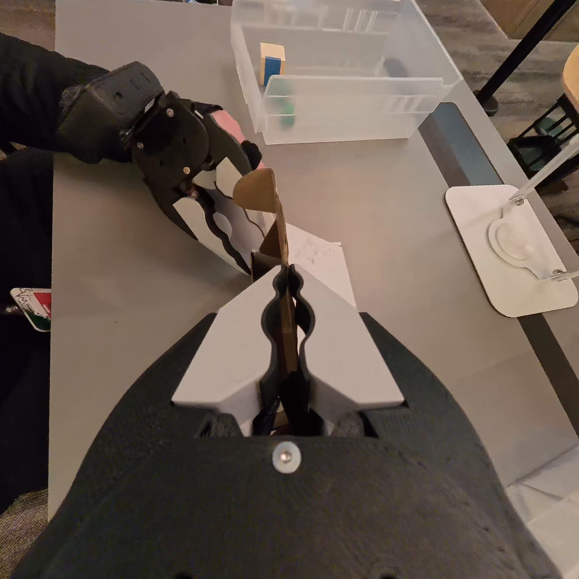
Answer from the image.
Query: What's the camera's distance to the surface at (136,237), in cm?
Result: around 29.8 cm
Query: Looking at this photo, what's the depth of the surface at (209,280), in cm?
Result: around 29.5 cm
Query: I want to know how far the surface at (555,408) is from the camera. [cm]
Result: around 31.3 cm
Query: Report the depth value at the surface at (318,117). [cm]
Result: around 35.0 cm
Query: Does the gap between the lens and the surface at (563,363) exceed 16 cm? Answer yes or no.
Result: yes
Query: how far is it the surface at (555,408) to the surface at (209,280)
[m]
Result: around 0.470 m
